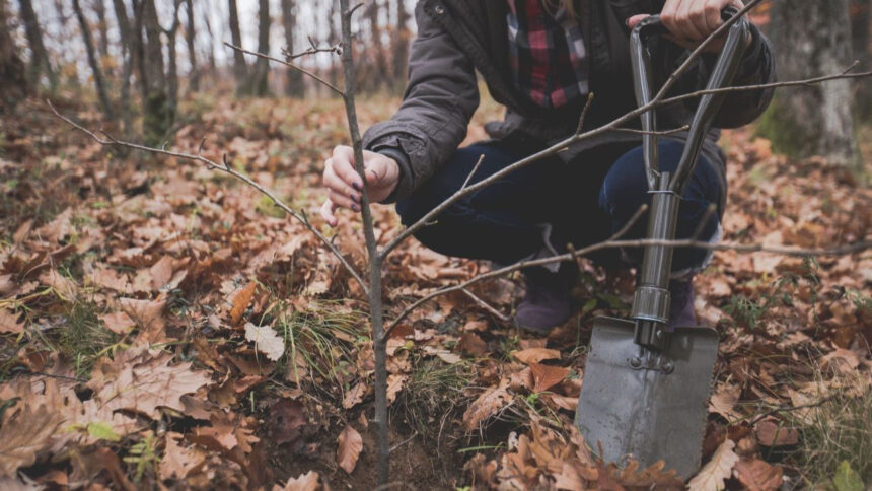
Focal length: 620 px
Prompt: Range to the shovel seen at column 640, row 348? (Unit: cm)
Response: 72.9

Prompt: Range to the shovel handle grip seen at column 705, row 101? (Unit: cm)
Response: 72.9

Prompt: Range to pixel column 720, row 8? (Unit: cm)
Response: 71.0

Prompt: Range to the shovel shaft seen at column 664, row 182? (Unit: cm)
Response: 73.7

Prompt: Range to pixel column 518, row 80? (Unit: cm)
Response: 102.4

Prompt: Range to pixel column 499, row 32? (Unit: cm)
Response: 98.9

